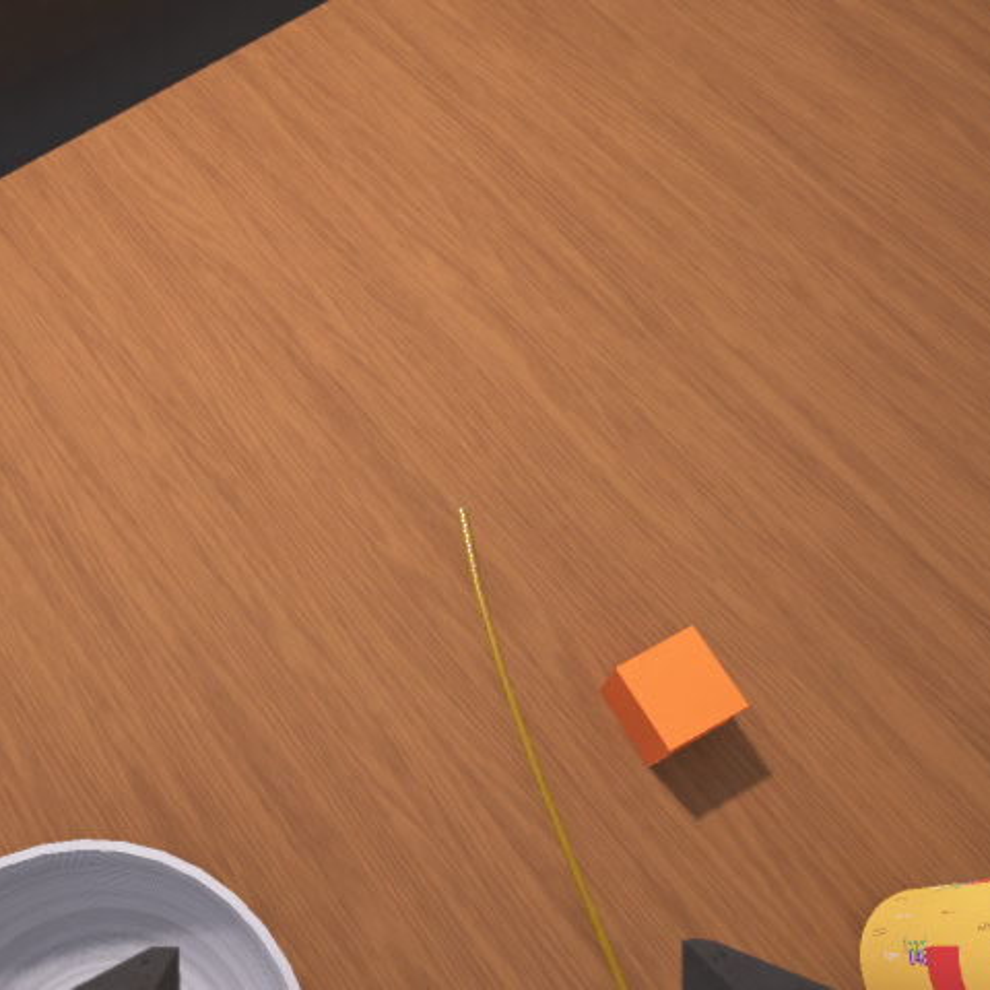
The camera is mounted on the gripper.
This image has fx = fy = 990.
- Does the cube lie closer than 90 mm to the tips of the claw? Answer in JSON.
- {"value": false}
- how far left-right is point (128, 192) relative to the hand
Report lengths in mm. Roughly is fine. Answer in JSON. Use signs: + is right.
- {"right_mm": -128}
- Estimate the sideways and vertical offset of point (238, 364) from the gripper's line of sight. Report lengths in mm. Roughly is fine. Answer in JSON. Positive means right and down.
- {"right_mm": -67, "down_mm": -114}
